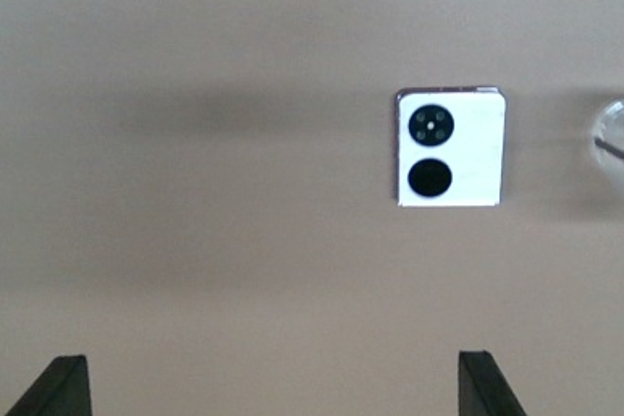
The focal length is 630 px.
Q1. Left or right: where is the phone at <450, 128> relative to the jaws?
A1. Right, I think.

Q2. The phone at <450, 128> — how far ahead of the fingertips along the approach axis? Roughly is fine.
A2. 11 inches or so.

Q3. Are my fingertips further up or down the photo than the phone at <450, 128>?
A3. In the photo, the fingertips appear further down.

